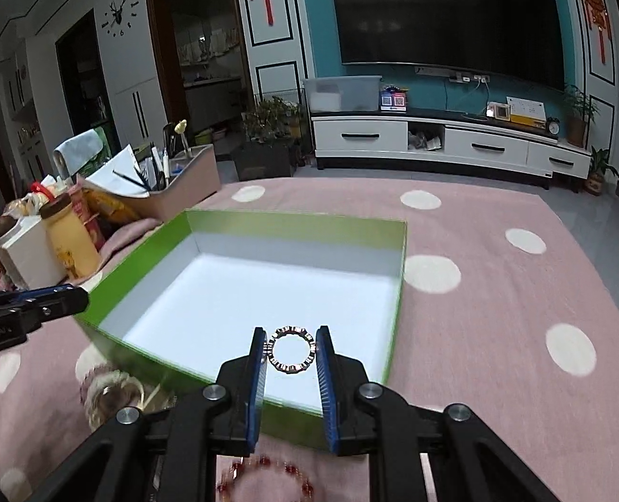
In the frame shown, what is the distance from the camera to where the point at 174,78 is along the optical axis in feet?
7.151

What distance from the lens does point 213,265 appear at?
0.367 meters

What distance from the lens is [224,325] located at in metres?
0.281

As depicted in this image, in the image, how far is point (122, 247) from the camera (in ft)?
1.450

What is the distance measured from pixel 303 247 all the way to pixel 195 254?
16.0cm

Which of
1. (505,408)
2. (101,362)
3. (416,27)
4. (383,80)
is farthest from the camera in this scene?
(383,80)

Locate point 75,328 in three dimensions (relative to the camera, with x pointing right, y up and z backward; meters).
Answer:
(-0.304, -0.099, -0.283)

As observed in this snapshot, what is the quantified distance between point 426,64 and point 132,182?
191.7 centimetres

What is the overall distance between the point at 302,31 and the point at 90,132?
173.8 cm

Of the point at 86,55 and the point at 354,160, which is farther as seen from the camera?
the point at 86,55

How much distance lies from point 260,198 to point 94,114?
3.988m

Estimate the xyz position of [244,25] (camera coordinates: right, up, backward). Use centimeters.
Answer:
(-45.1, 168.7, -167.0)

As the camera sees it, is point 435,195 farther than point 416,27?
No

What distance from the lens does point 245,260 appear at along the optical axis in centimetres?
37.0

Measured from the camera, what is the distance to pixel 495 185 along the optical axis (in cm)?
156.3

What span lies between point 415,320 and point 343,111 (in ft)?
5.538

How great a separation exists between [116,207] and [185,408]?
52.2 centimetres

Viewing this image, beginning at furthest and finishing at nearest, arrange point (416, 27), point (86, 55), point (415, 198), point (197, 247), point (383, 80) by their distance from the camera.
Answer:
1. point (86, 55)
2. point (383, 80)
3. point (416, 27)
4. point (415, 198)
5. point (197, 247)

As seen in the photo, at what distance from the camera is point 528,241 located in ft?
1.143

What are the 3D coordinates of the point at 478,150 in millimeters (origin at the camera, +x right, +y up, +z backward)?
(1064, 633, -1542)

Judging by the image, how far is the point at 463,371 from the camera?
0.209m

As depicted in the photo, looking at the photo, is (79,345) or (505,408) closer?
(505,408)

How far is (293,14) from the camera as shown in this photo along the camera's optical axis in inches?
61.54
